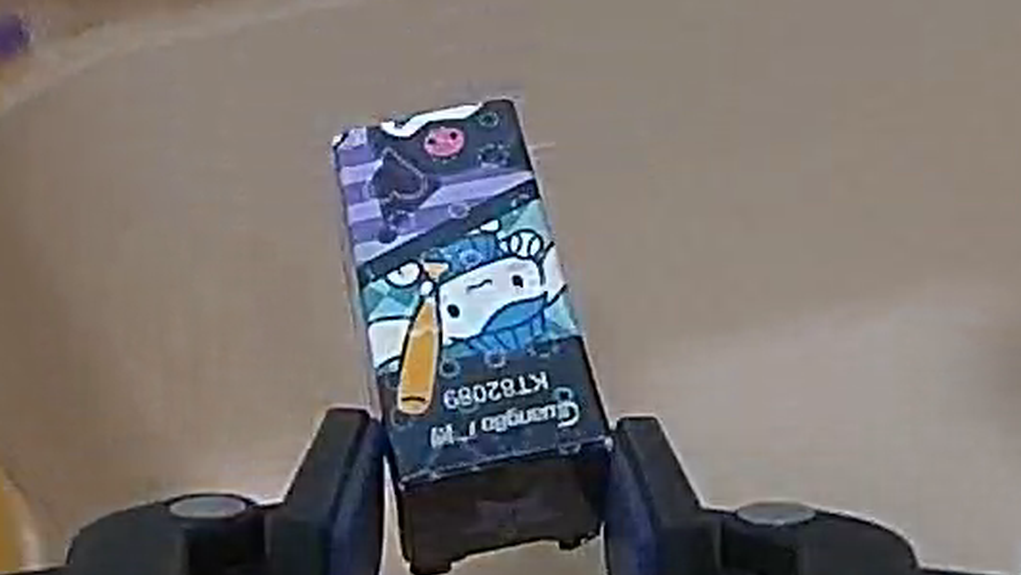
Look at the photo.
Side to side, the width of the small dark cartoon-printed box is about 21 mm.
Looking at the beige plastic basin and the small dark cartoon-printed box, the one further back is the beige plastic basin.
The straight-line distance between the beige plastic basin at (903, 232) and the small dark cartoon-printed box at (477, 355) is 214 mm.
